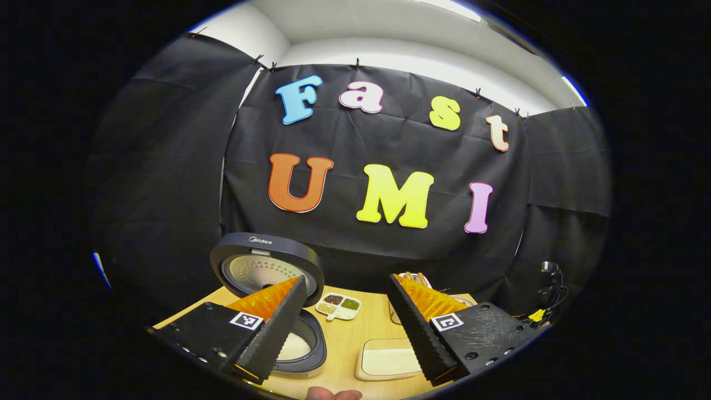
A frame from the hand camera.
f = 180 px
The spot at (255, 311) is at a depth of 73 mm.
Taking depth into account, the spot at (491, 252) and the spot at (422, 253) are 401 mm apart.
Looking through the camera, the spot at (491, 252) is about 683 mm away.
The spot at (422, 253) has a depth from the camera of 763 mm.
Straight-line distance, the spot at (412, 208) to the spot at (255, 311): 767 mm.
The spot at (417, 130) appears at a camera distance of 742 mm.
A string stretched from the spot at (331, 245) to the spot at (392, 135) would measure 641 mm.
